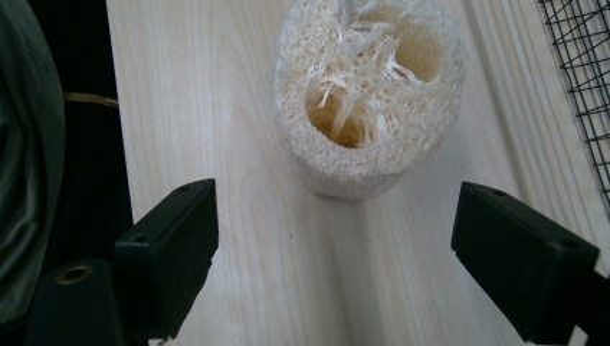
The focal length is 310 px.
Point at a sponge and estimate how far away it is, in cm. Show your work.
Position in the image: (370, 101)
Edges: (275, 100), (459, 100)
Apparent size = 459 - 275 = 184 px
Physical size ≈ 5.6 cm
Depth = focal length * physical size / apparent size = 310 * 5.6 / 184 = 9.4 cm
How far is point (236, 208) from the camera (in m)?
0.169
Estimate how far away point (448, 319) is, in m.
0.155
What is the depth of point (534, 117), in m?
0.164
